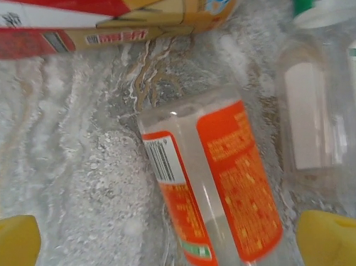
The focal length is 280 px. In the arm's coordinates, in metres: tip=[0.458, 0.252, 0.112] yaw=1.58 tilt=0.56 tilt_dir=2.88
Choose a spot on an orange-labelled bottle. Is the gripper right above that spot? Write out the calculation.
Orange-labelled bottle: pixel (220, 185)
Going straight down, the gripper lands at: (144, 187)
Offset right in the picture ~ 0.030 m
Offset up in the picture ~ 0.009 m
Picture right, in the arm's axes = (cos(yaw), sin(yaw)) = (cos(1.58), sin(1.58)) = (-0.009, 1.000)
Picture up, in the arm's axes = (-sin(yaw), cos(yaw)) = (-1.000, -0.009)
Move = offset right * picture right + offset up * picture up = 0.030 * (-0.009, 1.000) + 0.009 * (-1.000, -0.009) = (-0.009, 0.030) m
Goal = tip + move = (0.458, 0.252) + (-0.009, 0.030) = (0.449, 0.282) m
Length of the move = sqrt((-0.009)**2 + 0.030**2) = 0.031 m
Lined up (within 0.02 m)? 0.031 >= 0.02, so no
